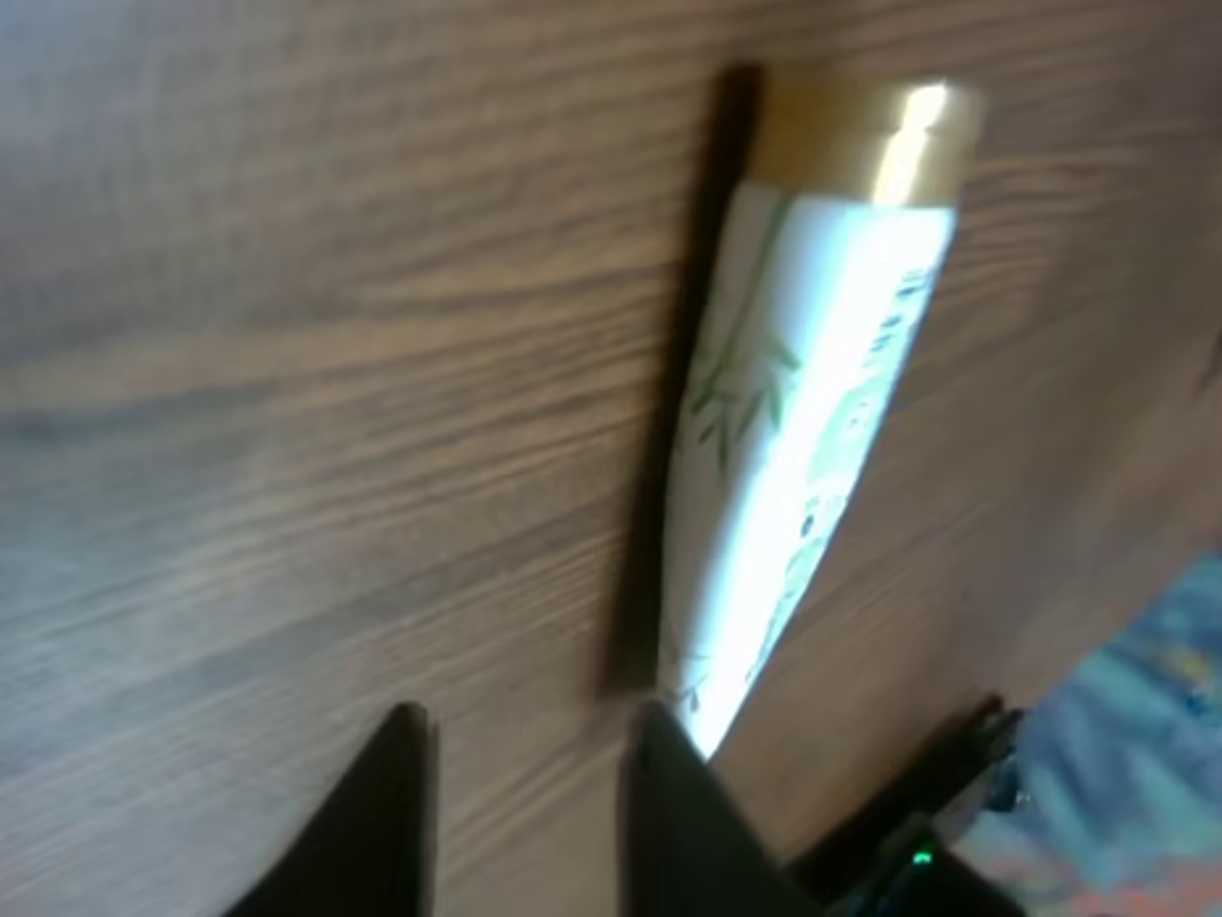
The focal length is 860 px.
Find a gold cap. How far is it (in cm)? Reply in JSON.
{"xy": [865, 140], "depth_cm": 18.3}
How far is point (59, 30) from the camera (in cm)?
12.1
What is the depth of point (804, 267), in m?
0.192
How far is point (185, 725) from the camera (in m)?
0.183
